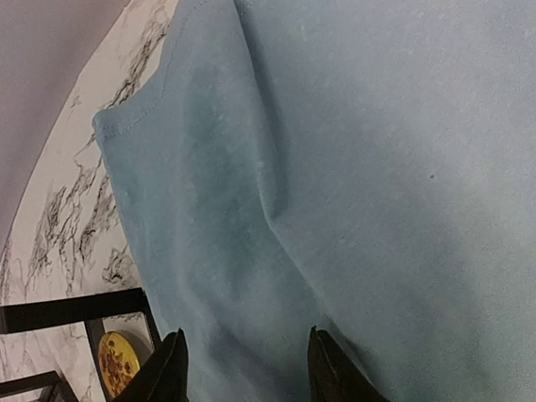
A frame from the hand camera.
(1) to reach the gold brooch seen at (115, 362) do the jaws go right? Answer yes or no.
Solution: no
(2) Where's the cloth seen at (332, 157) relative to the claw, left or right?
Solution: Hmm, right.
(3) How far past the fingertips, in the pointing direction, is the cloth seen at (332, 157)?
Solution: About 4.3 cm.
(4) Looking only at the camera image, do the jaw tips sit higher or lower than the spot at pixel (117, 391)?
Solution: In the camera image, the jaw tips appear higher than the spot at pixel (117, 391).
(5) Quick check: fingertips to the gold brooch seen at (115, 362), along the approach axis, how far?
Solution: Around 2.6 cm forward.
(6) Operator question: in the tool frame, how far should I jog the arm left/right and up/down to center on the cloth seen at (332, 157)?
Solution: Shift 3.1 cm right and 4.8 cm up.
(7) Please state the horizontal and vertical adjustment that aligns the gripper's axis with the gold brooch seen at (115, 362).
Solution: Move 7.0 cm left and 6.0 cm down.
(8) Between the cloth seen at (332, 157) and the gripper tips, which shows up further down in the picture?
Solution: The gripper tips are further down in the picture.
